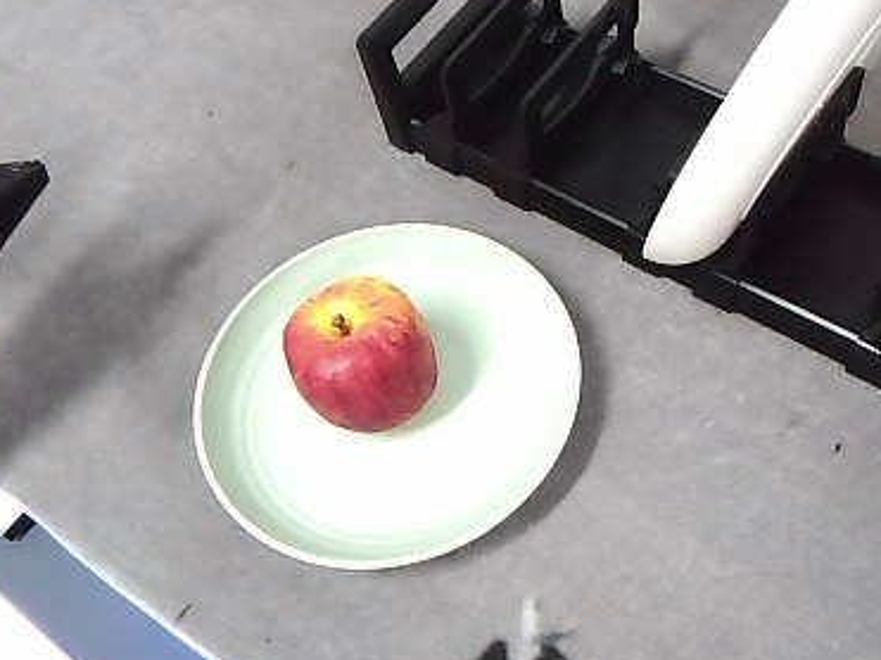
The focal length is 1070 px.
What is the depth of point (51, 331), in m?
0.616
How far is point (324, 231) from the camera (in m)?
0.624
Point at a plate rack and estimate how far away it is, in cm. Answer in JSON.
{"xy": [554, 96], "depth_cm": 57.7}
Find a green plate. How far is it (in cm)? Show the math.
Location: (480, 407)
Edge pixels: (209, 485), (566, 307)
Size in the image = √((566 − 209)² + (485 − 307)²) = 399 px
Real size ≈ 20.1 cm
Depth = focal length × real size ÷ size in the image = 1070 × 20.1 ÷ 399 = 53.9 cm
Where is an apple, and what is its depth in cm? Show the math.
Location: (359, 354)
Edge pixels: (319, 291), (406, 421)
Size in the image = √((406 − 319)² + (421 − 291)²) = 156 px
Real size ≈ 7.5 cm
Depth = focal length × real size ÷ size in the image = 1070 × 7.5 ÷ 156 = 51.4 cm
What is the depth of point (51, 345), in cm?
61.0
